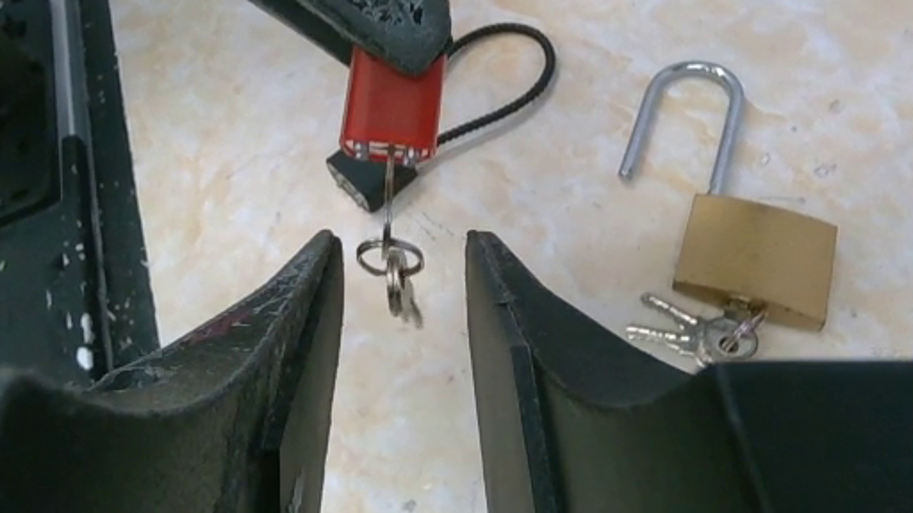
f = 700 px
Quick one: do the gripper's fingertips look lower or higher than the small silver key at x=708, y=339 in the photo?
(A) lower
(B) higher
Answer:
B
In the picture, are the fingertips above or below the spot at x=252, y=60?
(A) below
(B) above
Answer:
A
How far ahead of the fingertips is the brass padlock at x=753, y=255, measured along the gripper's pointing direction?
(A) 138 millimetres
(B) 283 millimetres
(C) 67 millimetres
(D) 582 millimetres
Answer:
C
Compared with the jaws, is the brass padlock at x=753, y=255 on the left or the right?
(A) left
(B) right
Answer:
B
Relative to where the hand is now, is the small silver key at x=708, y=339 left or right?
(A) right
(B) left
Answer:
A
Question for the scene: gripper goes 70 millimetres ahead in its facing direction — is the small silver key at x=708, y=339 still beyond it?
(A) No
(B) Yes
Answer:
A
